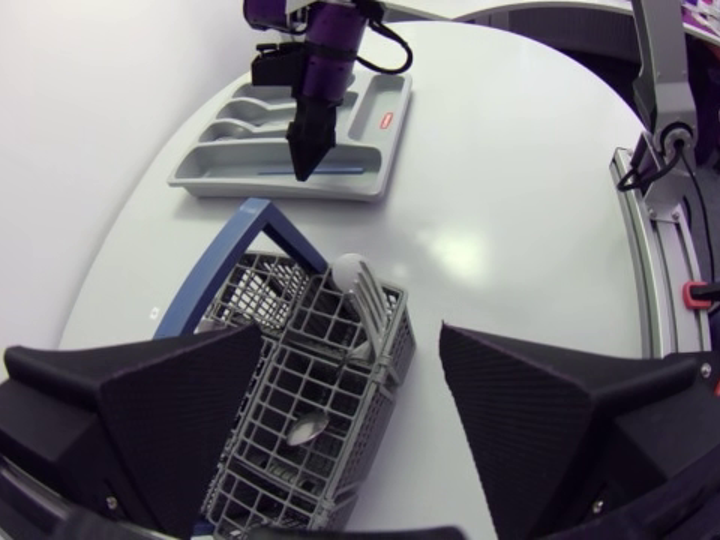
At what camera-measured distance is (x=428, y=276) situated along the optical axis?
0.363 metres

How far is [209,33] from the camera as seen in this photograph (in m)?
0.727

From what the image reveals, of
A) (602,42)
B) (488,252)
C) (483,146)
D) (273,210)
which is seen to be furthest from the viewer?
(602,42)

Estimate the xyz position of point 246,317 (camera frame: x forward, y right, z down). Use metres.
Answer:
(0.251, -0.087, 0.037)

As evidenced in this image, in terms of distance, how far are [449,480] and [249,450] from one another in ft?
0.588

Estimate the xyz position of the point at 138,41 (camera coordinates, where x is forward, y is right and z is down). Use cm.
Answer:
(52.8, -51.6, -51.9)

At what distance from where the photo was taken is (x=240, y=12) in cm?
81.5

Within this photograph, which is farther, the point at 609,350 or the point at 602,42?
the point at 602,42

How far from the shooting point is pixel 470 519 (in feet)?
0.771

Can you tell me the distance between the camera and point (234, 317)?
0.832ft

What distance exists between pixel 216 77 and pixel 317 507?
1018 mm

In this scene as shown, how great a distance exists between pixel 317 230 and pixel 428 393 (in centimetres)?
24.2

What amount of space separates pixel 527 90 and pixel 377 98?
268mm

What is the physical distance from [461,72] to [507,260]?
0.403 metres

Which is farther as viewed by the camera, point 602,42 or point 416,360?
point 602,42

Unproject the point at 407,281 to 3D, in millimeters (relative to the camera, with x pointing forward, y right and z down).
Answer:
(367, 51, 12)

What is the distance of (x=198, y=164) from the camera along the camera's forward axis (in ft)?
1.730

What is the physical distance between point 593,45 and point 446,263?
2.266 m

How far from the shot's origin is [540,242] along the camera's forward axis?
13.68 inches

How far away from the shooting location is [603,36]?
4.394ft

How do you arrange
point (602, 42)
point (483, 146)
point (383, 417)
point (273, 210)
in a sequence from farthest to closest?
point (602, 42)
point (483, 146)
point (383, 417)
point (273, 210)

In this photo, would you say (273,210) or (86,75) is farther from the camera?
(86,75)

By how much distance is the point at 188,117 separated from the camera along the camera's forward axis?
74.1 centimetres
